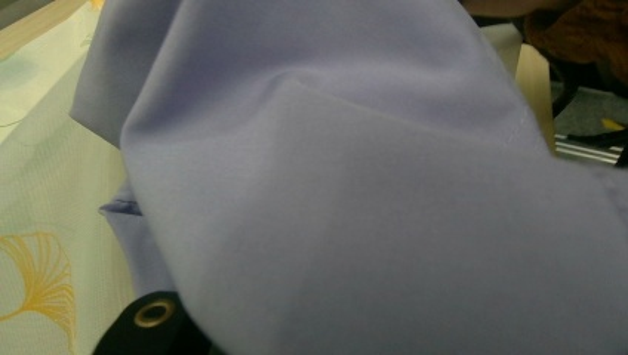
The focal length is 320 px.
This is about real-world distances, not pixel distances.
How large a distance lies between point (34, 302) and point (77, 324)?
0.033m

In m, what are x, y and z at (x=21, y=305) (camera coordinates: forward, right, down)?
(0.195, -0.179, 0.078)

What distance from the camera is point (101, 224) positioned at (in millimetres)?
225

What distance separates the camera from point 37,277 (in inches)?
8.10

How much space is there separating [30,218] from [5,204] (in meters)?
0.025

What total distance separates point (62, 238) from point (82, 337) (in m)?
0.073

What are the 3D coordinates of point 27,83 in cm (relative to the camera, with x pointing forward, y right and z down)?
(31.3, -28.2, -9.3)

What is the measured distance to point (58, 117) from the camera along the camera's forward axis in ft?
0.942

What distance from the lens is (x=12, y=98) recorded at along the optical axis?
0.300 metres

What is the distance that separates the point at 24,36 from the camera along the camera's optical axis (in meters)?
0.364

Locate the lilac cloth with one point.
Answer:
[356, 193]

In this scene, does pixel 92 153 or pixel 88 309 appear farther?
pixel 92 153

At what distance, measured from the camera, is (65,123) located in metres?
0.283

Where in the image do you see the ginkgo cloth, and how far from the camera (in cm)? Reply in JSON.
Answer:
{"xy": [45, 215], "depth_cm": 23.1}

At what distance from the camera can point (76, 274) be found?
0.210 m

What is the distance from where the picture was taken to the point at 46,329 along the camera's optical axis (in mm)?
189

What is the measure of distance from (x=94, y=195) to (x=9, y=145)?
0.331ft
